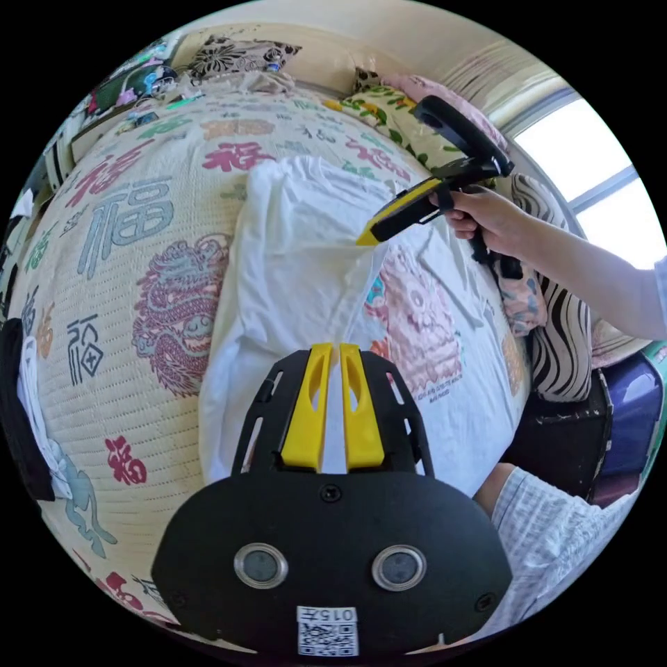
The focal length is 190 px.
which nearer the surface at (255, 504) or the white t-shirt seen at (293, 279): the surface at (255, 504)
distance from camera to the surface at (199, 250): 0.152 metres
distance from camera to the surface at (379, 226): 0.183 metres
